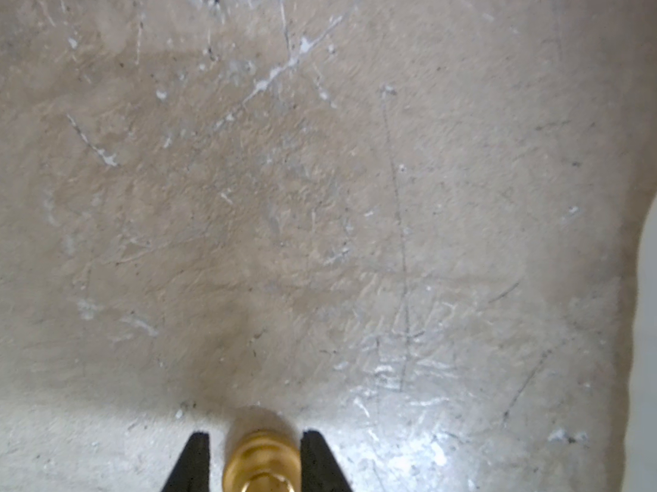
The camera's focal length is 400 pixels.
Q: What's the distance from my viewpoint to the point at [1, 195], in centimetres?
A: 10.0 cm
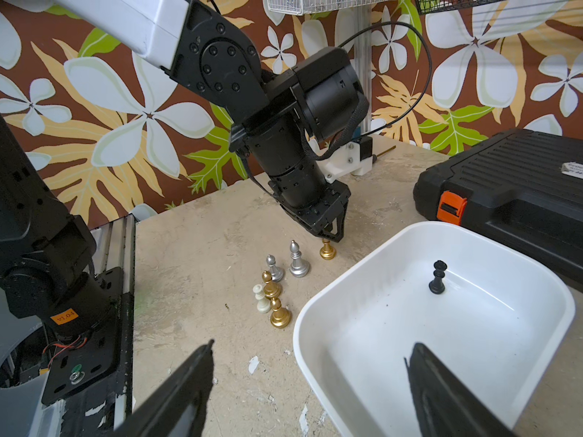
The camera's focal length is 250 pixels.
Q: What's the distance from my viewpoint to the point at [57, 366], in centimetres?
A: 32.4 cm
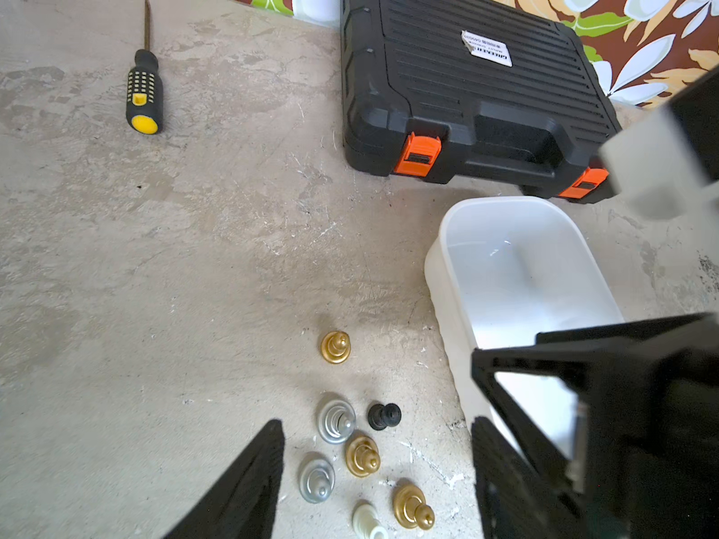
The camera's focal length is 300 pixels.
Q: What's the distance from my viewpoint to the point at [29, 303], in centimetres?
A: 23.2 cm
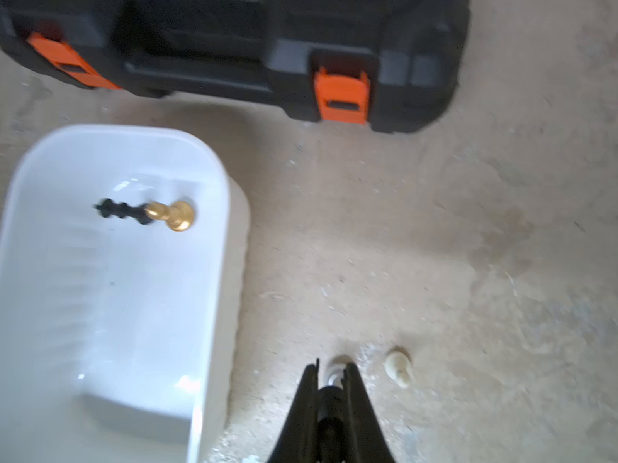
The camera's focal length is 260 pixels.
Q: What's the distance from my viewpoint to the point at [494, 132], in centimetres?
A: 20.8 cm
